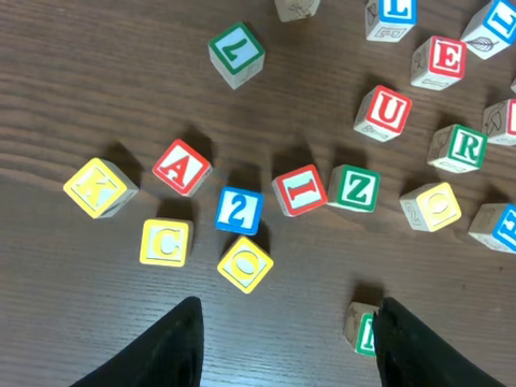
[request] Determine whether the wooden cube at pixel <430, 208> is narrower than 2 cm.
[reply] Nope.
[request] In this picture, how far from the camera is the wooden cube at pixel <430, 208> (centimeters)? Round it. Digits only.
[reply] 26
